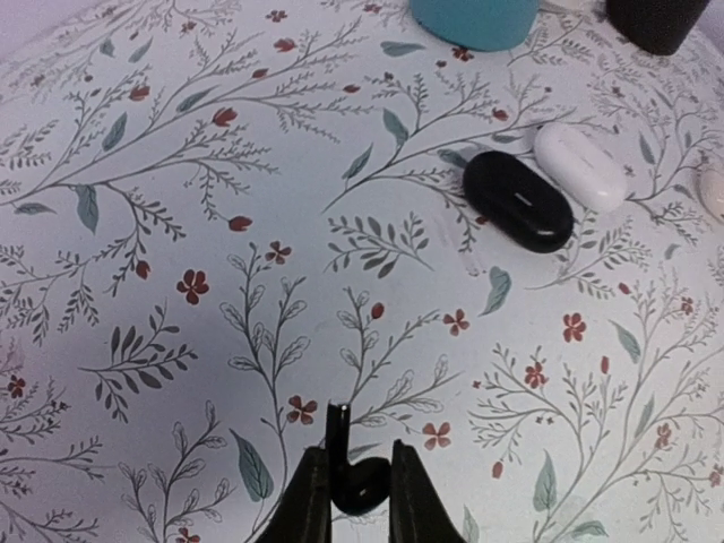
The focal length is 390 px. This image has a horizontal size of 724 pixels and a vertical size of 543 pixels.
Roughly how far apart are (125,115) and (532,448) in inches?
12.16

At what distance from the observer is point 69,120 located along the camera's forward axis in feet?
0.686

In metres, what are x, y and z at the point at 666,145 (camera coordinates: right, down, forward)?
(0.255, -0.100, 0.239)

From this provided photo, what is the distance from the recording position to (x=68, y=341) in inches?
6.41

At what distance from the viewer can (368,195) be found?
200 millimetres

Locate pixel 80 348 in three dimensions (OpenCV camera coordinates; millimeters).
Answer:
(-144, 43, 162)

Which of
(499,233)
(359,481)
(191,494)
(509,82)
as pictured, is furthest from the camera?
(509,82)

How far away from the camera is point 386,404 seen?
0.166 metres

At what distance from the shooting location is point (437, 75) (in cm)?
23.4

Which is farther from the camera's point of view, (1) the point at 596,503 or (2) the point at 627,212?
(2) the point at 627,212

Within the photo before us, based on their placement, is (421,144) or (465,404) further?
(421,144)

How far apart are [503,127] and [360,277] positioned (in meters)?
0.137

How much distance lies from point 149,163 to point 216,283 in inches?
3.53

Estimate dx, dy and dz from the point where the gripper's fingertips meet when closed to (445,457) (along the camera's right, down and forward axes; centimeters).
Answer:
(3.9, 3.6, 6.6)

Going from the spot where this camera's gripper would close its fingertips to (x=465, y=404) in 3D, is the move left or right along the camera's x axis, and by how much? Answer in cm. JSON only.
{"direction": "right", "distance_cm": 4.9}

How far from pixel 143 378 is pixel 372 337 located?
0.372 feet

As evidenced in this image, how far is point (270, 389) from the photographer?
0.165 m

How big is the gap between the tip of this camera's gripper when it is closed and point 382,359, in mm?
81

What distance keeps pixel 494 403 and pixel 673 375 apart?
0.130 meters

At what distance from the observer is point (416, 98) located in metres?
0.225

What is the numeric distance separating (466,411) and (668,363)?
140 millimetres

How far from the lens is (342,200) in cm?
19.8

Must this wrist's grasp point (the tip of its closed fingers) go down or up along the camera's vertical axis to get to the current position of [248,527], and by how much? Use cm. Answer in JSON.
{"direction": "down", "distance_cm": 6.6}

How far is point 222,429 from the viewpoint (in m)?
0.157

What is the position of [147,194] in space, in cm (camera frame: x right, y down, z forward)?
(-11.9, -4.1, 19.3)

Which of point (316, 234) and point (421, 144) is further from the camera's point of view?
point (421, 144)

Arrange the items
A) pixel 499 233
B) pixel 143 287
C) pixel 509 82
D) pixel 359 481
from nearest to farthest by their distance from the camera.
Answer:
pixel 359 481, pixel 143 287, pixel 499 233, pixel 509 82
